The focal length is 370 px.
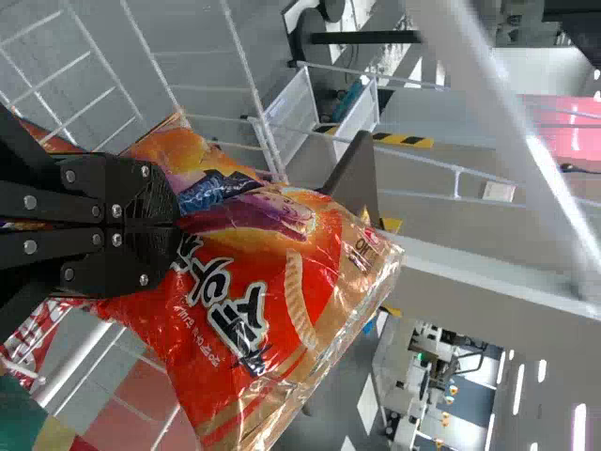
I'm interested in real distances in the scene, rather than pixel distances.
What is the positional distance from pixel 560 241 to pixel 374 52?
3.34m

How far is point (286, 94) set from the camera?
196.0 centimetres

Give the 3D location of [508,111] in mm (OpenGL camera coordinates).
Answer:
(79, 44, -143)

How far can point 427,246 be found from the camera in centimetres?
26.0

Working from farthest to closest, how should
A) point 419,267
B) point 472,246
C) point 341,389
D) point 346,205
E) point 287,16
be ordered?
point 341,389
point 287,16
point 472,246
point 346,205
point 419,267

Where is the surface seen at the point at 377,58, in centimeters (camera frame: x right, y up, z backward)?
(64.7, 145.8, -325.5)

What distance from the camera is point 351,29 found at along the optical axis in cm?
260.6

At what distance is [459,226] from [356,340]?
3316mm

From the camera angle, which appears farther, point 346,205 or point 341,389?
point 341,389

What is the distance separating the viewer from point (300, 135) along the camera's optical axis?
2163 mm

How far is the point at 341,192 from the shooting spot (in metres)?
1.11

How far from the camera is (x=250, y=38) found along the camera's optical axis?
5.654 feet

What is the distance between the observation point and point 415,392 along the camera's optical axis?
7273mm

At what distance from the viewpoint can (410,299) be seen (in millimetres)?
2113

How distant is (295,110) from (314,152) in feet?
0.87

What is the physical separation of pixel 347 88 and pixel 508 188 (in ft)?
4.92

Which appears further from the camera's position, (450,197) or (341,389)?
(341,389)
